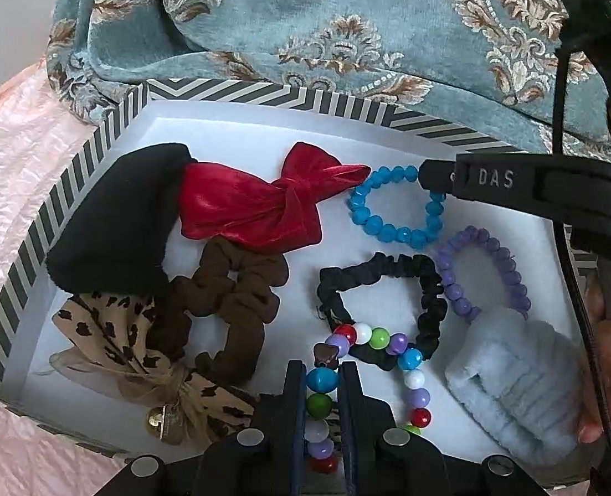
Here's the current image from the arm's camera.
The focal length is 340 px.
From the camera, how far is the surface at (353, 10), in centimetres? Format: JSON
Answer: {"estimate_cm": 25.0}
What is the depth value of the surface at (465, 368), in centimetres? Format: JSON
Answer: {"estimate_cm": 13.2}
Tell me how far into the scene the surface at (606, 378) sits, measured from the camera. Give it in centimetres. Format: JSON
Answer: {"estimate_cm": 8.4}
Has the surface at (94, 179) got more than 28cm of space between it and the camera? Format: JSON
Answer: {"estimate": false}
